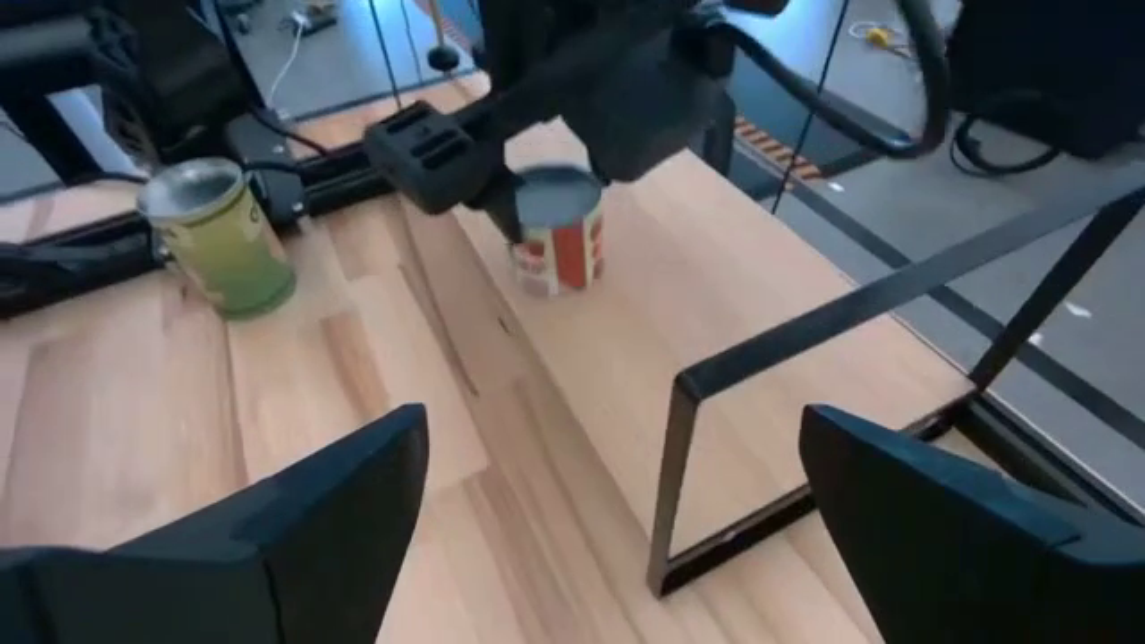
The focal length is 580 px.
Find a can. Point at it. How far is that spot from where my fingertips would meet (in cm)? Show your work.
Where the fingertips would meet: at (622, 426), depth: about 10.9 cm
Can: at (201, 208), depth: about 37.4 cm
Forward = object depth - fingertip depth = 37.4 - 10.9 = 26.5 cm
Right of the fingertips: about -24.7 cm
Down from the fingertips: about -9.5 cm
Straight-line distance = sqrt(forward^2 + right^2 + down^2) = sqrt(26.5^2 + (-24.7)^2 + (-9.5)^2) = 37.5 cm
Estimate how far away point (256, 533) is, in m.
0.060
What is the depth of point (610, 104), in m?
0.243
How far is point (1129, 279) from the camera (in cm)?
156.2
